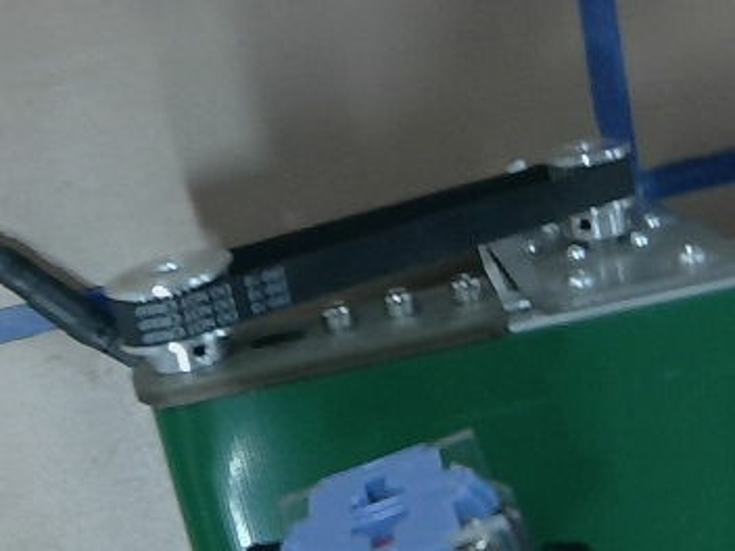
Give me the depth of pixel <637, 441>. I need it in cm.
~21.7 cm

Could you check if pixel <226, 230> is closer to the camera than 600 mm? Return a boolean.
true

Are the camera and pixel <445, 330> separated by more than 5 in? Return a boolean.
true

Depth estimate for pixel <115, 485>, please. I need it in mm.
~289 mm

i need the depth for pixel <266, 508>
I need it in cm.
~21.5 cm

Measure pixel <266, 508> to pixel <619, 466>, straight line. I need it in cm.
~7.9 cm

